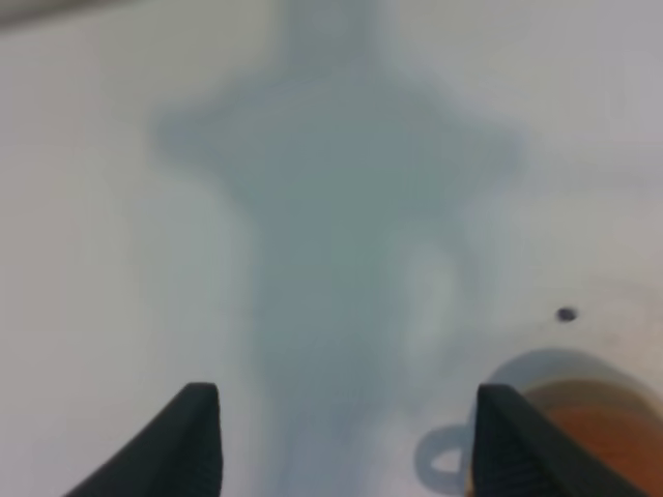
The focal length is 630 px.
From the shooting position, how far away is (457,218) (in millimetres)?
343

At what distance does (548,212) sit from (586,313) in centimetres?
5.6

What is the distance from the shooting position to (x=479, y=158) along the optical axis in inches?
13.62

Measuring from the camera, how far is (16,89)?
38.5 centimetres

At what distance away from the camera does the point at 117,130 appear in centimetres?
37.3

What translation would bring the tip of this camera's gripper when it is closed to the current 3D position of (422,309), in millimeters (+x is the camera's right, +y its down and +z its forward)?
(43, 1, 215)

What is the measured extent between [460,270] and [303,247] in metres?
0.087

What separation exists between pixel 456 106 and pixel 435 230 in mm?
71

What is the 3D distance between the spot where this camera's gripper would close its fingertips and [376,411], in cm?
22.0

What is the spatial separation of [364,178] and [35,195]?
0.193m

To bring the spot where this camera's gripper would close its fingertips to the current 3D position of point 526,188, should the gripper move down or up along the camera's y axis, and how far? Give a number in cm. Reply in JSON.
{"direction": "up", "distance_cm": 6.4}

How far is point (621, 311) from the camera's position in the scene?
327 millimetres

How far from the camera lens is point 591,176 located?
33.9 centimetres

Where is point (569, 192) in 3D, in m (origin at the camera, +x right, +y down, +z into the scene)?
(0.125, -0.032, 0.339)

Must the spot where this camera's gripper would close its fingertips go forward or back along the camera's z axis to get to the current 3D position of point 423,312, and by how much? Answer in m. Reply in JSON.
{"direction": "forward", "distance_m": 0.215}

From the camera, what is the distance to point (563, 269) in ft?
1.093

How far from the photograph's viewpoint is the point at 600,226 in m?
0.334

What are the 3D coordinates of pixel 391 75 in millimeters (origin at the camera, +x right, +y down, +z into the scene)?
(31, -100, 358)

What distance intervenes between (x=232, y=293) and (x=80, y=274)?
0.293 feet

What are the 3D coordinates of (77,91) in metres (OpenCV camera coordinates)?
(-0.155, -0.096, 0.380)

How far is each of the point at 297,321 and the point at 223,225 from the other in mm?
69

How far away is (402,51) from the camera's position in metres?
0.359
